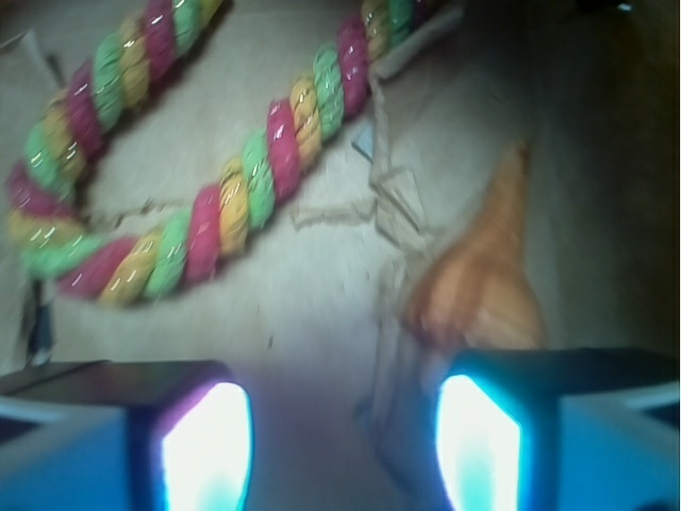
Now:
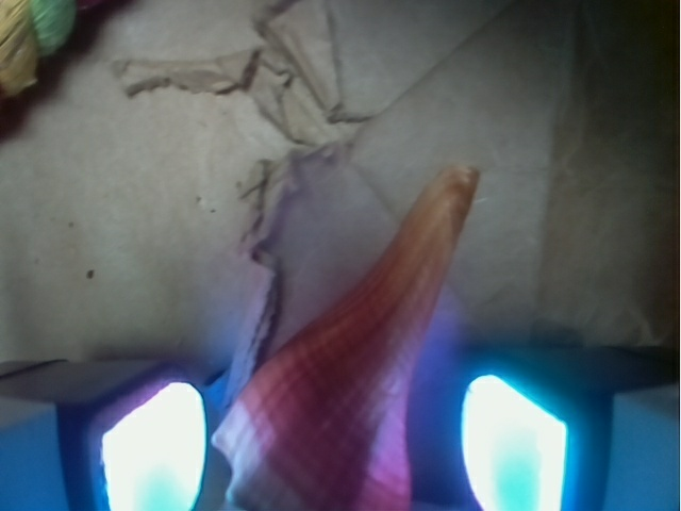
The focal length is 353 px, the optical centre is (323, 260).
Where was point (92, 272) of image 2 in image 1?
[271, 343]
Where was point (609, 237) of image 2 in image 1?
[604, 284]
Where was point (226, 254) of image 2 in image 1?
[362, 322]
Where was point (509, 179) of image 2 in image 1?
[532, 256]
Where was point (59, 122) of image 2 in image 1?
[251, 247]
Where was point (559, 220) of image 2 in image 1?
[569, 278]
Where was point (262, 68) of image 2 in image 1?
[379, 209]
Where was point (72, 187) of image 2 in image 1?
[260, 287]
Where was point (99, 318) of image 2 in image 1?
[275, 375]
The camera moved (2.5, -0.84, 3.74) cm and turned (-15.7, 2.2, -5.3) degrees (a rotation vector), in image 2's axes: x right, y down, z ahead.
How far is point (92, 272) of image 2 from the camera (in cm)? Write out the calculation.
Match in image 1: (271, 343)
Lens distortion: too large to triangulate
Depth ~ 6.6 cm
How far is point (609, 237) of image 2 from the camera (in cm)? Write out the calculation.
Match in image 1: (604, 284)
Lens distortion: too large to triangulate
Depth ~ 6.2 cm
